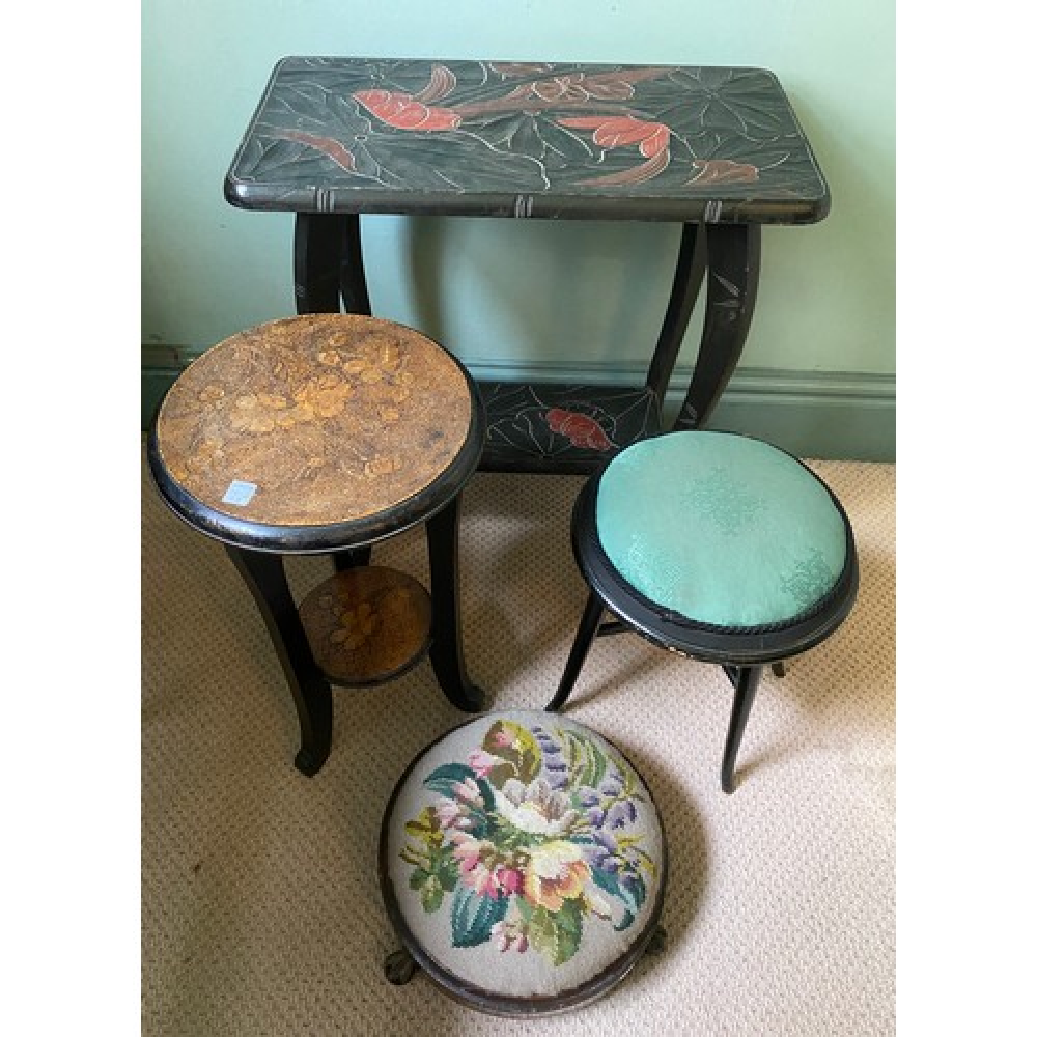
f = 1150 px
[INFO] the black lacquered table estimated length: 63.2 cm
[INFO] width of the pokerwork round stool at [330, 492] in scene: 28.3 cm
[INFO] width (the green upholstered stool at [714, 556]): 29.8 cm
[INFO] the circular seat cushion at [523, 863] width estimate: 31.9 cm
[INFO] camera-to-pokerwork round stool at [330, 492] distance: 104.5 cm
